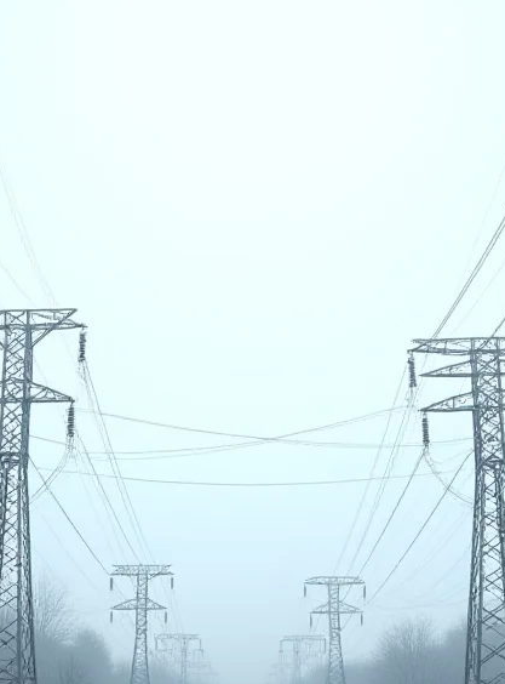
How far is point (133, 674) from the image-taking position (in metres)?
64.2

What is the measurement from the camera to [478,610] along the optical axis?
29.4m

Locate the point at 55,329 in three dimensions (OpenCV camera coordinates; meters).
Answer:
(-6.35, -0.39, 30.10)

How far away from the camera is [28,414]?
28907 mm

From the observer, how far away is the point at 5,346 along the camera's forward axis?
30115mm

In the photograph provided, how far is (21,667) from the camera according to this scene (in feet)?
87.6

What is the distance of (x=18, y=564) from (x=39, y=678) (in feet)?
184

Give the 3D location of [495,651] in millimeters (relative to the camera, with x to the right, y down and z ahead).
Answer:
(7756, 9857, 29129)

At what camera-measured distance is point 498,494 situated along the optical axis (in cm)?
2996

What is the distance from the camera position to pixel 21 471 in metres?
27.8

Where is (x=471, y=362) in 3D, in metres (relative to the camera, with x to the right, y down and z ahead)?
(7.59, 0.70, 32.24)

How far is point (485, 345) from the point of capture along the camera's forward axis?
32.4 metres

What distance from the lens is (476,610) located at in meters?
31.8
